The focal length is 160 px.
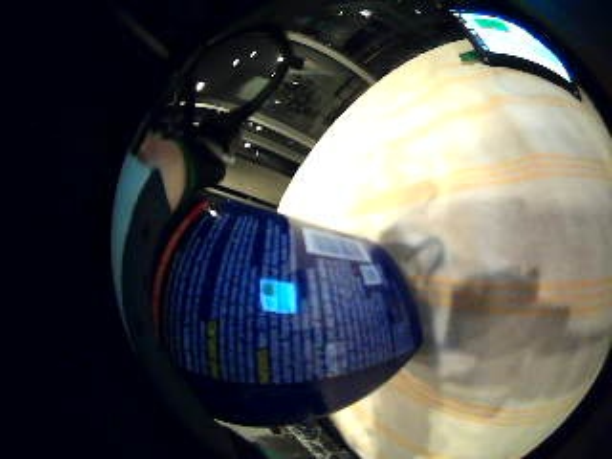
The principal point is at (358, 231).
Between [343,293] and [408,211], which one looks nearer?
[343,293]

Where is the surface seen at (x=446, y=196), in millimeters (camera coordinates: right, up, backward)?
(54, 22, -85)

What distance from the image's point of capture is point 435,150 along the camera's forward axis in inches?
3.93

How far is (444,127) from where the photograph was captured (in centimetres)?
9.7

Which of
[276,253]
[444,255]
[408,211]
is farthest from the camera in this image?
[408,211]

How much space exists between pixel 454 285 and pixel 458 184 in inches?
2.32

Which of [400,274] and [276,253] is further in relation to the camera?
[400,274]

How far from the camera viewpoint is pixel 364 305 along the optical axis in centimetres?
6.2

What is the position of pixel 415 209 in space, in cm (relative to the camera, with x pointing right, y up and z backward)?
(3.8, 1.5, -9.9)

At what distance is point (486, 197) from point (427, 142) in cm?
7.1

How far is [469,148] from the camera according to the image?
7.8 cm

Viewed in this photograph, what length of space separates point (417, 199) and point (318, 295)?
0.09m

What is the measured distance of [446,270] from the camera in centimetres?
7.2

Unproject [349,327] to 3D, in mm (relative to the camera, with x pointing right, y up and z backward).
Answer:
(-4, -36, -51)

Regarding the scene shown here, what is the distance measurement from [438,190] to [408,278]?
5.9 cm

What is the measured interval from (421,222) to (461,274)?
0.04 m

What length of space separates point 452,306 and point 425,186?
0.253 feet

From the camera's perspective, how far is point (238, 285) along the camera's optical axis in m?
0.04

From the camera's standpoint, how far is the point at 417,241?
0.299 feet

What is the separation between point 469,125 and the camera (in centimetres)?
7.9

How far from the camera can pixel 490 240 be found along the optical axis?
0.193 ft

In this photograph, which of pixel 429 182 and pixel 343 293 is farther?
pixel 429 182

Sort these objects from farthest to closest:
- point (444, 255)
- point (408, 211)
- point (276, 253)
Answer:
1. point (408, 211)
2. point (444, 255)
3. point (276, 253)
